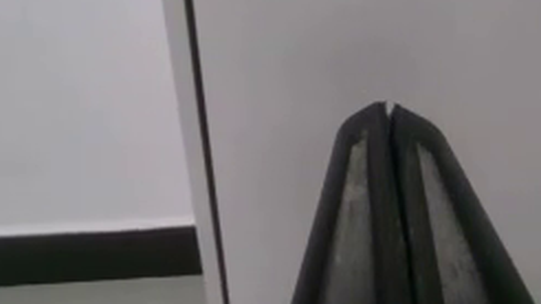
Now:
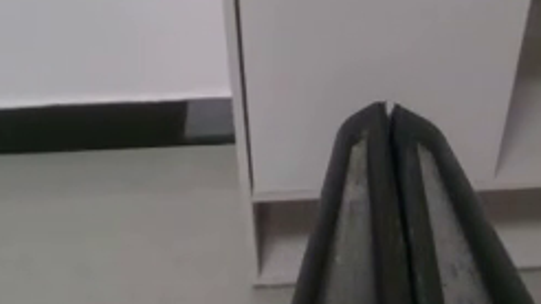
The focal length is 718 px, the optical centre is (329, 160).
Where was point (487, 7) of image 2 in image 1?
out of view
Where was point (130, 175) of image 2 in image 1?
out of view
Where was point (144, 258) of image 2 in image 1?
out of view
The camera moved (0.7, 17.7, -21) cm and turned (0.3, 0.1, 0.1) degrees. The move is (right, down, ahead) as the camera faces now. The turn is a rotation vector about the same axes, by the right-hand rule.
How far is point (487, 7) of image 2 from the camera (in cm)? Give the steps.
Same point in image 1: out of view, so can't triangulate
Estimated depth ≈ 67.8 cm
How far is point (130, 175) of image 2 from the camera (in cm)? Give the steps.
Same point in image 1: out of view, so can't triangulate
Estimated depth ≈ 105.8 cm
